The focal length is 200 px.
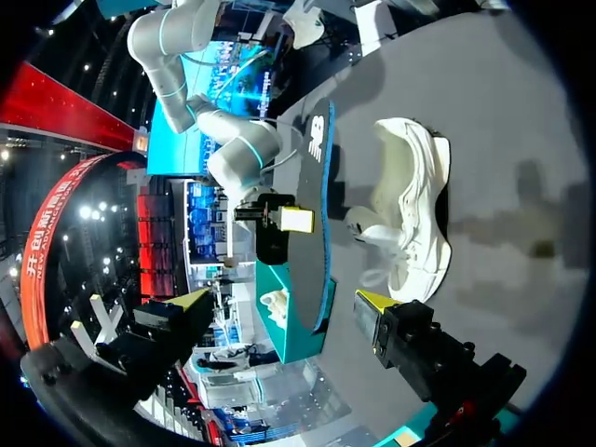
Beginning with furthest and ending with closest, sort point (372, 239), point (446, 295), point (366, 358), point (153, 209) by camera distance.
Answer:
point (153, 209) → point (366, 358) → point (446, 295) → point (372, 239)

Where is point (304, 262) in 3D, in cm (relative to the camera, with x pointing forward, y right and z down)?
(21.2, 1.4, 4.3)

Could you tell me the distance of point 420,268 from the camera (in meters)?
0.22

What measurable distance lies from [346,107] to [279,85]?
3.28 meters

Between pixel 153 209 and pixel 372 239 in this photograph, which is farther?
pixel 153 209

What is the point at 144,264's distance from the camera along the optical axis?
5317 mm

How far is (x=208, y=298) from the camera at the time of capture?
9.9 cm

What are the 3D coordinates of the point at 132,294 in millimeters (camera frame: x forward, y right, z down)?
(4985, -5660, 2562)

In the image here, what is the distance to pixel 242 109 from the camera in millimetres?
1993

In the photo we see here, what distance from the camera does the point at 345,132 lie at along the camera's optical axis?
46.4 cm

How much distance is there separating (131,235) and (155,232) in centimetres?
93.1

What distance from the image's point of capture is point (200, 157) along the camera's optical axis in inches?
78.76

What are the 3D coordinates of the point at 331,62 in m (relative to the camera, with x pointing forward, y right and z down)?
(1.539, 0.427, -1.685)

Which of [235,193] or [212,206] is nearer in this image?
[235,193]

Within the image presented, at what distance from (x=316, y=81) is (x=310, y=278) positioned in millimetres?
2397

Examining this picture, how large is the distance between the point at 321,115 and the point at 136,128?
750.4 centimetres

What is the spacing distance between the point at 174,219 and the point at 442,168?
674.6 cm

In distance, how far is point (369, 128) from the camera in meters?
0.38

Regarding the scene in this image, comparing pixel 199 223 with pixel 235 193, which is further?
pixel 199 223

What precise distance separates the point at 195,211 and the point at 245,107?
477.0 cm

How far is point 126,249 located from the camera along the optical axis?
16.114 feet

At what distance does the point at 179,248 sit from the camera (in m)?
5.79

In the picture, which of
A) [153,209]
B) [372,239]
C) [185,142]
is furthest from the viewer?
[153,209]
